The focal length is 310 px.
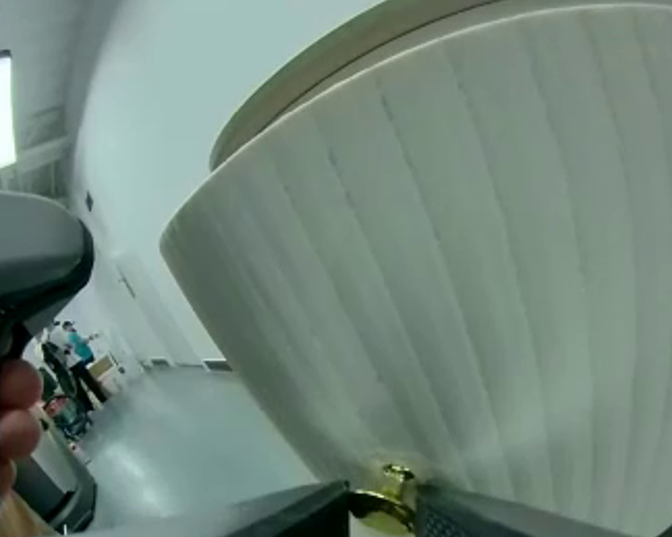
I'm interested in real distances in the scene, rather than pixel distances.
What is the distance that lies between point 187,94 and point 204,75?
15.1 cm

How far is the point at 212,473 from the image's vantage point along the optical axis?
1234mm

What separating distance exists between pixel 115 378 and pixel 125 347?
61.8cm

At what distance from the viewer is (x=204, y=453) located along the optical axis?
1421mm

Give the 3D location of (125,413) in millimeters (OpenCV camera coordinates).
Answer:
(-2084, 1275, 2584)

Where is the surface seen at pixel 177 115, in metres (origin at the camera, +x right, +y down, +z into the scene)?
(-0.722, -0.709, 1.366)

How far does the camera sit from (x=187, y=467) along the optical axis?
4.477ft

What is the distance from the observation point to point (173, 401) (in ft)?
7.49

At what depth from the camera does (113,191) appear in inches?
86.34

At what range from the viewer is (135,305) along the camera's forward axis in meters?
3.04

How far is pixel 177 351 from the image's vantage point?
2856 mm

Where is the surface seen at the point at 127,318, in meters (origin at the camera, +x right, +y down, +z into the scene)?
(-2.550, 0.500, 3.536)

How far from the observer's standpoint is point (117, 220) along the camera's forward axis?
236.7 centimetres

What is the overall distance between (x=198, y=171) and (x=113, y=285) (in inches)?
107.34

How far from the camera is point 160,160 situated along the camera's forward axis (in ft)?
5.25
